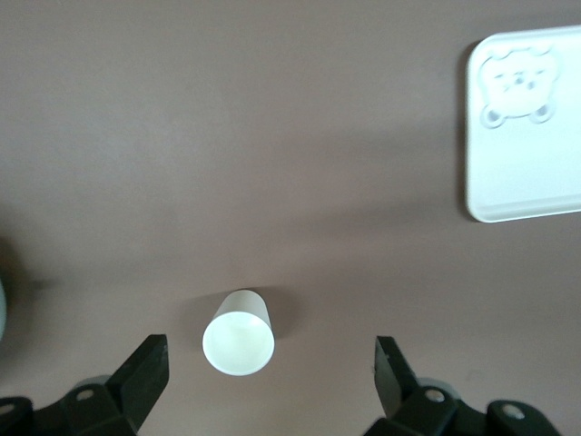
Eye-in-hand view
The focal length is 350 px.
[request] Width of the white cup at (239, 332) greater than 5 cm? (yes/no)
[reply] yes
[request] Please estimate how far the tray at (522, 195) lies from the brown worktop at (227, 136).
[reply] 38.0 cm
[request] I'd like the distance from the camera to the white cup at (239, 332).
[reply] 38.7 cm
